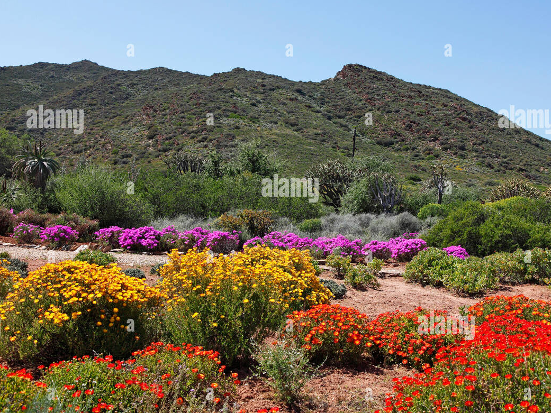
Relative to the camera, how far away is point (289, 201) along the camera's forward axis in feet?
52.0

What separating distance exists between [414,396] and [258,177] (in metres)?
15.5

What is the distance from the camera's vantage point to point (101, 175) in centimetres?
1482

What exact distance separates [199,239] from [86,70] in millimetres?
65416

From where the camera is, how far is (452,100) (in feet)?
188

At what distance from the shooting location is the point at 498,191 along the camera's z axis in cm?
2403

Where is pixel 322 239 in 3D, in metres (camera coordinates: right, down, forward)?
(1.29, 0.91, 11.21)

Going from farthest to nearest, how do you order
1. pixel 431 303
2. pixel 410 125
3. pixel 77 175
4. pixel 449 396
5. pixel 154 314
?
1. pixel 410 125
2. pixel 77 175
3. pixel 431 303
4. pixel 154 314
5. pixel 449 396

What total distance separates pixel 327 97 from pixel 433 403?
189ft

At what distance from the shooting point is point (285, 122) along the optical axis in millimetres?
43547

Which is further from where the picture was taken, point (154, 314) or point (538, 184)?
point (538, 184)

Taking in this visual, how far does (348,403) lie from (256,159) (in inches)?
814

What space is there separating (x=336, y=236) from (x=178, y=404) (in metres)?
8.86

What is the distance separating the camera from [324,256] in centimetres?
1085

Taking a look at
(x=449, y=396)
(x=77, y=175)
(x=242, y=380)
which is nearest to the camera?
(x=449, y=396)

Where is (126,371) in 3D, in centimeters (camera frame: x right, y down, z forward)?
(-120, 134, 333)

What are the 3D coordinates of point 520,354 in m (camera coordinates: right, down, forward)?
(1.83, 1.11, 2.98)

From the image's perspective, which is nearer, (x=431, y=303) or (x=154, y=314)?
(x=154, y=314)

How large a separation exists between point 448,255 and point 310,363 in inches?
215

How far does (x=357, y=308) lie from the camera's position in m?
6.57

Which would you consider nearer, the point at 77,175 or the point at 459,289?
the point at 459,289

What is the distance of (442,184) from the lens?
779 inches

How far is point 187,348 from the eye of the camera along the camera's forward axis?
385 centimetres
